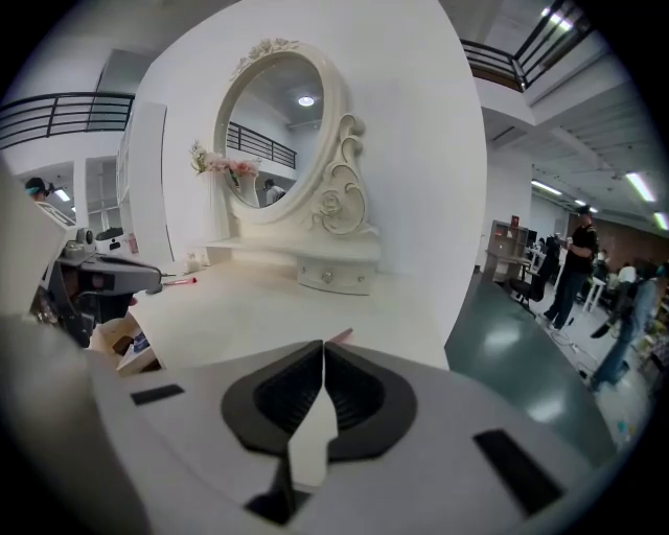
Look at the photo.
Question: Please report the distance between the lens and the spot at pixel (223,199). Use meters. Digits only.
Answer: 0.463

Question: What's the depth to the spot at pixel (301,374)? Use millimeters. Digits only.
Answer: 76

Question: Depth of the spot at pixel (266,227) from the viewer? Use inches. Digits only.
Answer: 19.5

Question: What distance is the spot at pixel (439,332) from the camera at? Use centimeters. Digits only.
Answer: 21.0

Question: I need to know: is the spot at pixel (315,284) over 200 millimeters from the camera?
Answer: yes

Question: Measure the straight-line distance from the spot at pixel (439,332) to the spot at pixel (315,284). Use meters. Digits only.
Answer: 0.258

